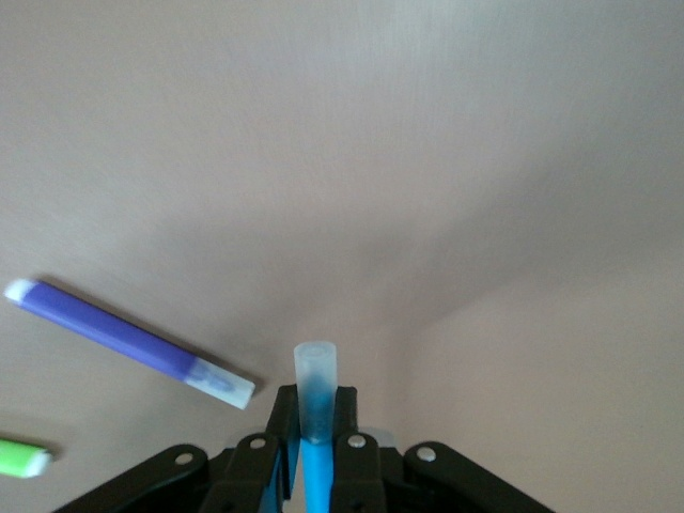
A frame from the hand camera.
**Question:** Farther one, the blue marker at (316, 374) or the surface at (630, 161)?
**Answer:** The surface at (630, 161)

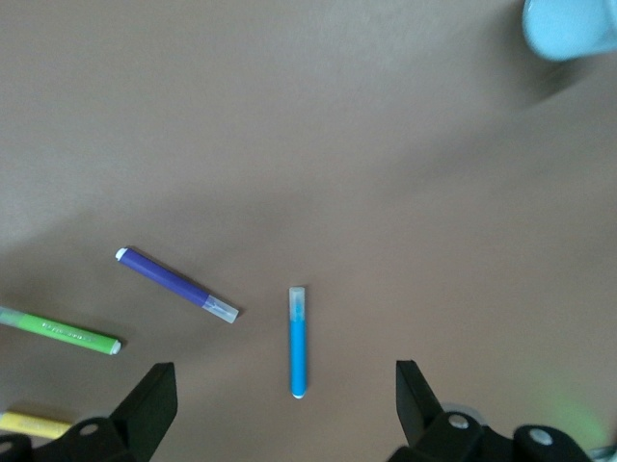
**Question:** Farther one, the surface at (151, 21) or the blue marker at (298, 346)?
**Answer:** The blue marker at (298, 346)

